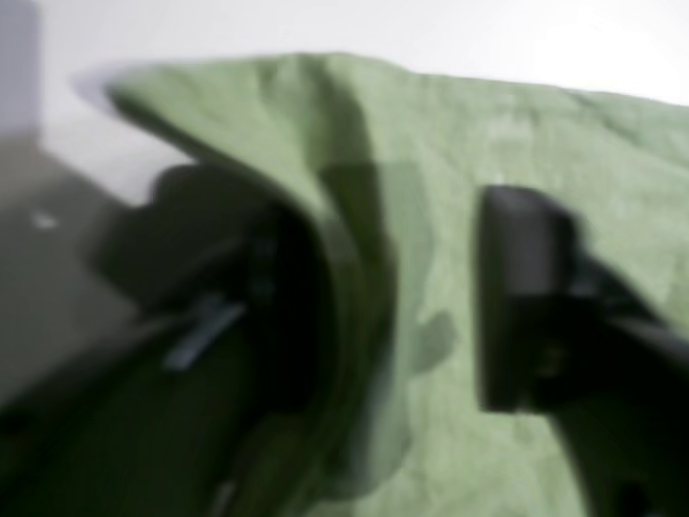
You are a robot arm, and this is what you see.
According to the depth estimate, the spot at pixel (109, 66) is 124 mm from the camera.
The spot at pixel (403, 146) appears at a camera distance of 130 mm.
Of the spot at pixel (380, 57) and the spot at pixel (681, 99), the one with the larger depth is the spot at pixel (681, 99).
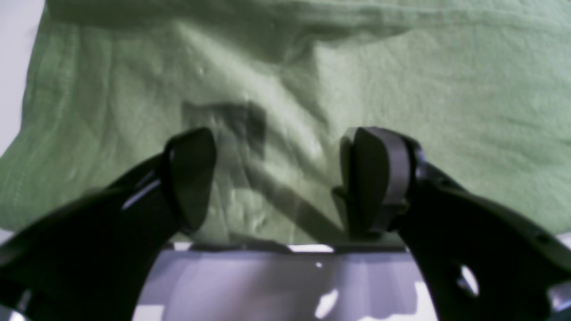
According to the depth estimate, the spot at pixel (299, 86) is 107 mm from the camera.
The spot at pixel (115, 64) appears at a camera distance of 109 mm.
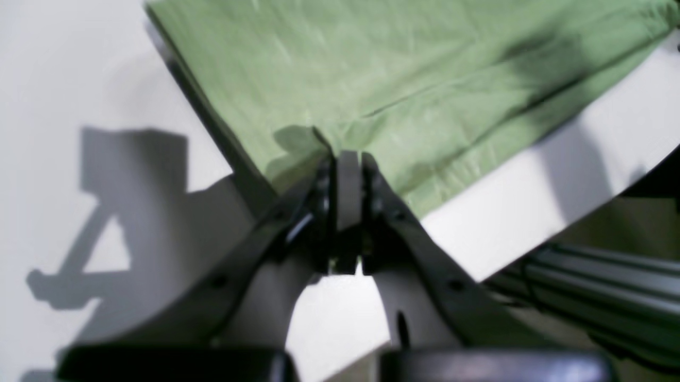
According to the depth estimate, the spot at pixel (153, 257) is 156 mm from the camera.
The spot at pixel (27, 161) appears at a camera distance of 141 mm.
